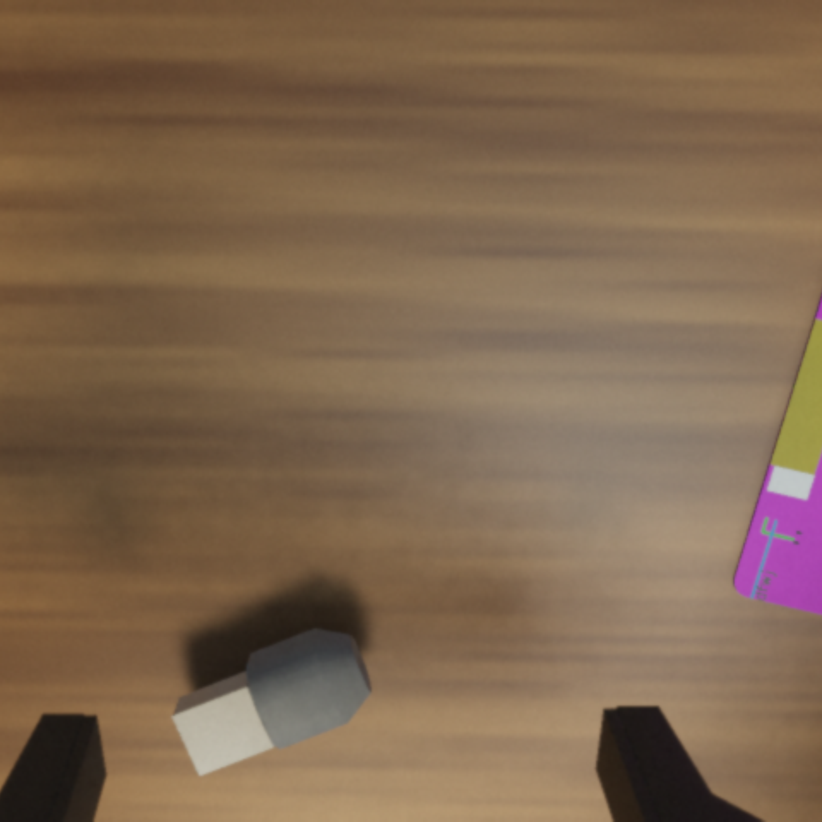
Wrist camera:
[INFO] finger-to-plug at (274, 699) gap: 2.4 cm.
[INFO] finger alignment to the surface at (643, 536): Right by 5.6 cm, up by 1.1 cm.
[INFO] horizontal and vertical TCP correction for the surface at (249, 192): Left by 1.8 cm, up by 7.3 cm.
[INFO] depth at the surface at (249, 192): 17.1 cm.
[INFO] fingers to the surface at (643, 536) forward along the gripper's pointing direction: 4.2 cm.
